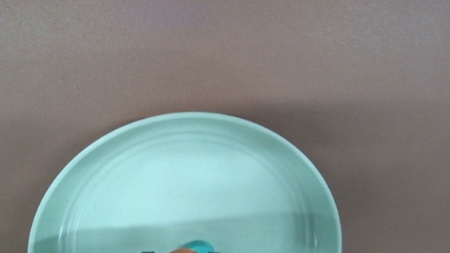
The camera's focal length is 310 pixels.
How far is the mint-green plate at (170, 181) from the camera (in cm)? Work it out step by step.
Physical size ≈ 18.2 cm
Edge pixels: (40, 204), (337, 214)
Apparent size = √((337 − 40)² + (214 − 204)²) = 297 px
Distance from the camera = focal length × physical size ÷ apparent size = 310 × 18.2 ÷ 297 = 19.0 cm
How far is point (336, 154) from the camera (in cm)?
21.6
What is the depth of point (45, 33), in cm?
18.0
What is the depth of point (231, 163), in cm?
20.2
